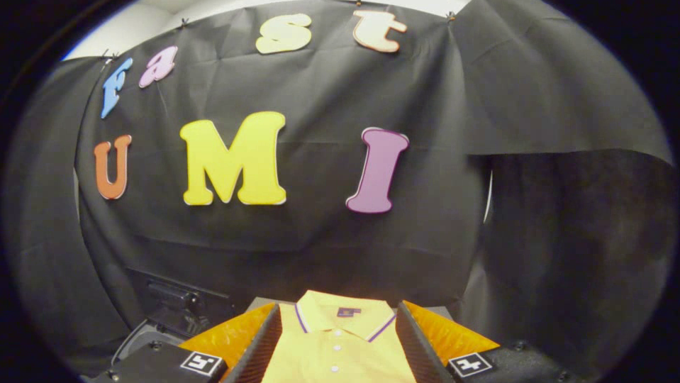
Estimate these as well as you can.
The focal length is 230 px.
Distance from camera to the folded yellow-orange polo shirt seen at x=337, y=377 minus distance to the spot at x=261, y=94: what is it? -45.5 cm.
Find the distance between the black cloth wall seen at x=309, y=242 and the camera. 70.3 cm.
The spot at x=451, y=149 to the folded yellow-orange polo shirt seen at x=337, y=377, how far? 68.5 cm.
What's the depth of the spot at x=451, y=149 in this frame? 62.2 cm.
